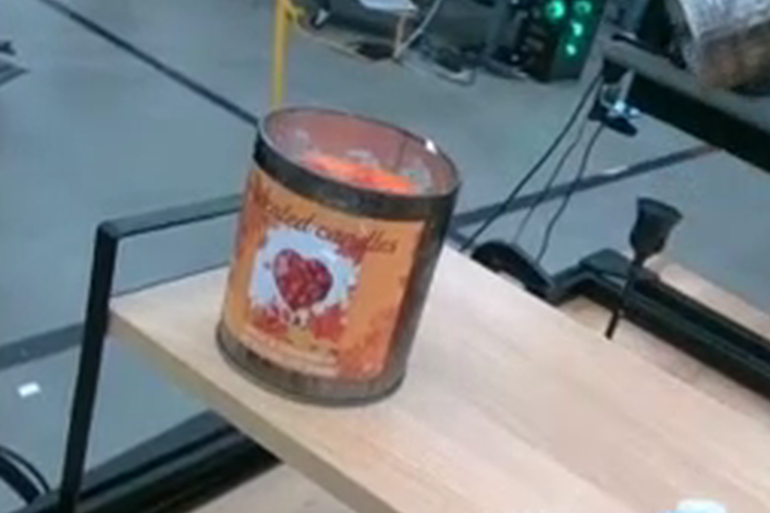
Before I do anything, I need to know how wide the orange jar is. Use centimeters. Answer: Something like 7.1 centimetres.
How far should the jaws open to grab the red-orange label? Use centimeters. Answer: Roughly 6.3 centimetres.
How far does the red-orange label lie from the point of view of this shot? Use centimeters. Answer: It's 34.3 centimetres away.
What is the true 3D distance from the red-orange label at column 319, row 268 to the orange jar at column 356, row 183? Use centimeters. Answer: Estimated: 3.4 centimetres.
